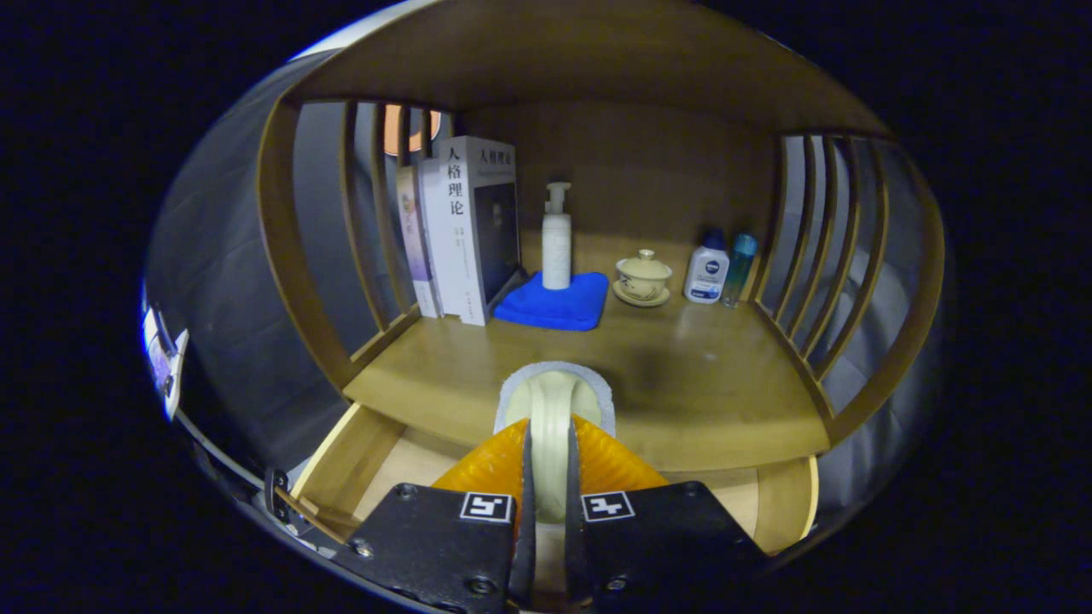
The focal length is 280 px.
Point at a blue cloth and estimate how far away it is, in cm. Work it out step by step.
Position in the image: (563, 309)
Endpoints: (502, 301), (604, 301)
Size in pixels = 604 - 502 = 102 px
Actual size ≈ 13.9 cm
Depth = focal length · actual size / size in pixels = 280 · 13.9 / 102 = 38.2 cm
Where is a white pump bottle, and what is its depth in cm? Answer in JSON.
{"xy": [555, 220], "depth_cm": 38.5}
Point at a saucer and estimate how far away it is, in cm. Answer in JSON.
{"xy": [661, 297], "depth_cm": 38.8}
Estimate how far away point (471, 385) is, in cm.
25.3
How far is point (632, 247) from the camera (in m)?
0.423
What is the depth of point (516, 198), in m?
0.406
